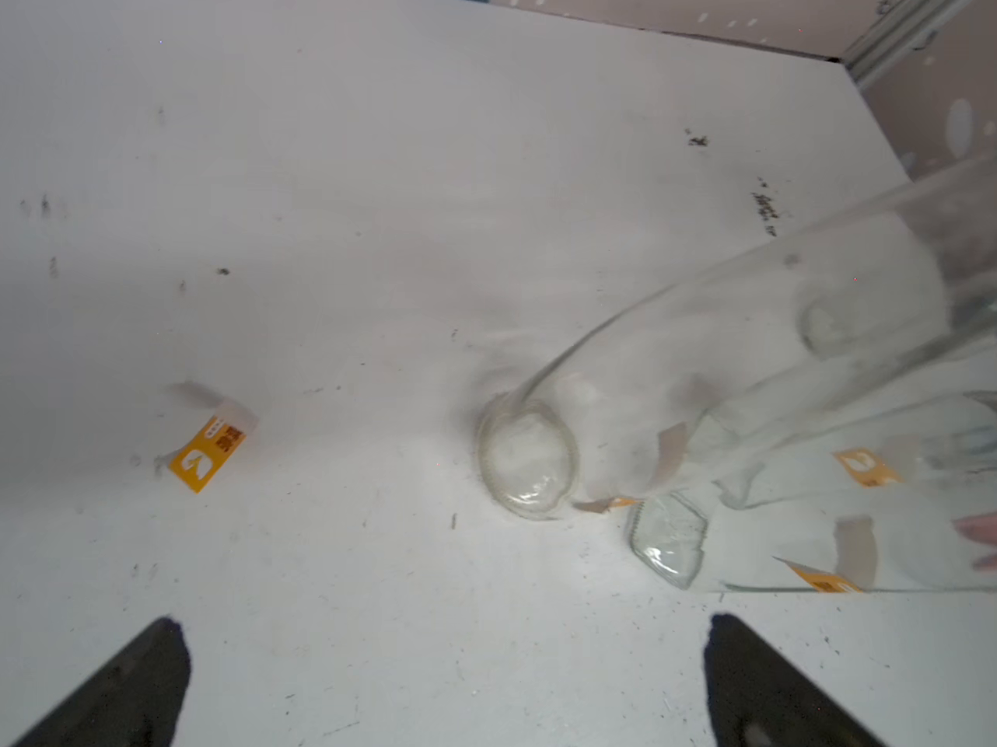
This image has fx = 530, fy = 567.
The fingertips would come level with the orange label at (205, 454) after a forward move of 6.1 inches.
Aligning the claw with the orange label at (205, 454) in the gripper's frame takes 4.8 inches left and 3.3 inches down.
